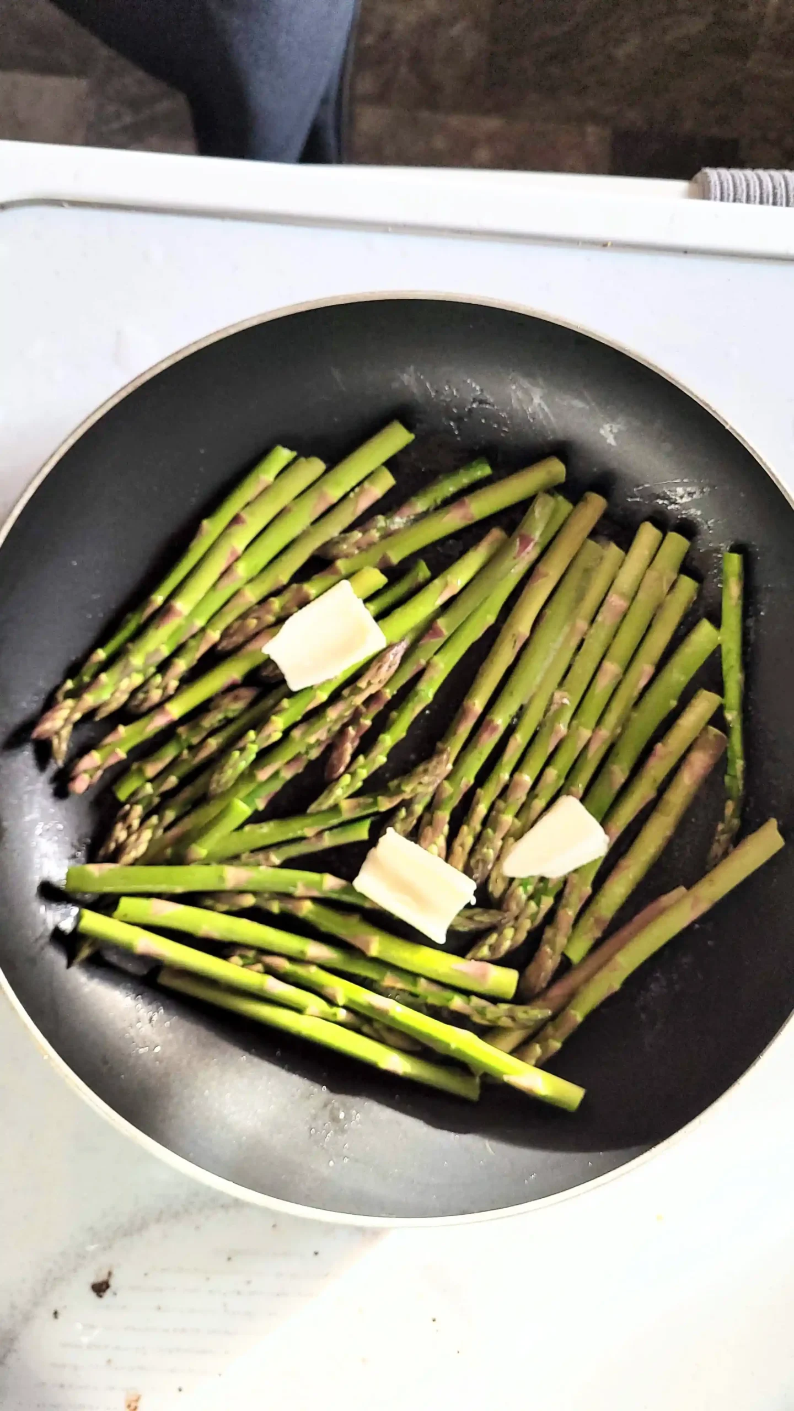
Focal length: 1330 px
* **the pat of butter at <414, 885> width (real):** 2.4cm
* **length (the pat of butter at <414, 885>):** 3.6cm
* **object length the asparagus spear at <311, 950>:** 13.9cm
